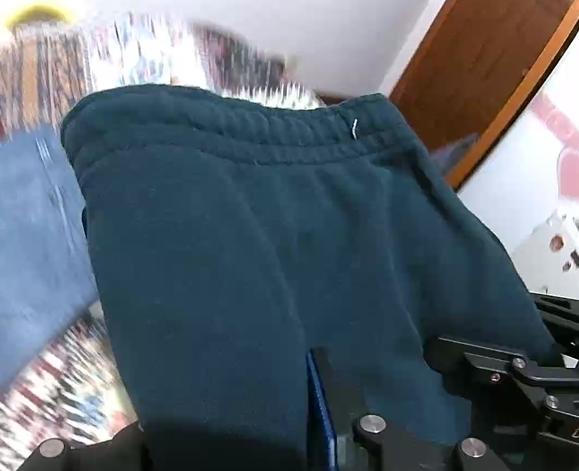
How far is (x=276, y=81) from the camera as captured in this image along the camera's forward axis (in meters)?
0.557

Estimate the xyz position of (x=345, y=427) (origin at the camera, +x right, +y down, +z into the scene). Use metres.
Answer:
(0.017, 0.052, 0.081)

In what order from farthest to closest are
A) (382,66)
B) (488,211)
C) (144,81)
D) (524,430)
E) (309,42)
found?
(382,66)
(309,42)
(488,211)
(144,81)
(524,430)

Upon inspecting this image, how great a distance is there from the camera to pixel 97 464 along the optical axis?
0.191ft

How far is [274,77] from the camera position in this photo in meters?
0.559

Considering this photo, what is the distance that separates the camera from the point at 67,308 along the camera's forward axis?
0.212 m

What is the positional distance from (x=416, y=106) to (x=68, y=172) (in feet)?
7.337

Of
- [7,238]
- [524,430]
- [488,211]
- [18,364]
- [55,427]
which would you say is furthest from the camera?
[488,211]

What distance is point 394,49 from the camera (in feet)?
6.529

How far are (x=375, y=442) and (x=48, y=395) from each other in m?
0.228

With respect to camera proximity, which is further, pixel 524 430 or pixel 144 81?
pixel 144 81

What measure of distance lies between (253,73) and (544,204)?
1181 millimetres

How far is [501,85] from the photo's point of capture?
1.472 meters

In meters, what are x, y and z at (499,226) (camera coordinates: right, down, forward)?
(0.909, -0.065, 1.268)

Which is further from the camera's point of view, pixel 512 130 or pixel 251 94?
pixel 512 130

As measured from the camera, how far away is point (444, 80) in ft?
6.009

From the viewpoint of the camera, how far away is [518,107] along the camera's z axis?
102.8 centimetres

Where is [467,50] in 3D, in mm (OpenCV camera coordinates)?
(1085, -1146, 1617)

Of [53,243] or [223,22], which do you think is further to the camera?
[223,22]

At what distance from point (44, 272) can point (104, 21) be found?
0.549 m

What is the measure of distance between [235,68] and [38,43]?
0.365 metres

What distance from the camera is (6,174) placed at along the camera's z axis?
272 mm

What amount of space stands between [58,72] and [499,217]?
5.037 feet
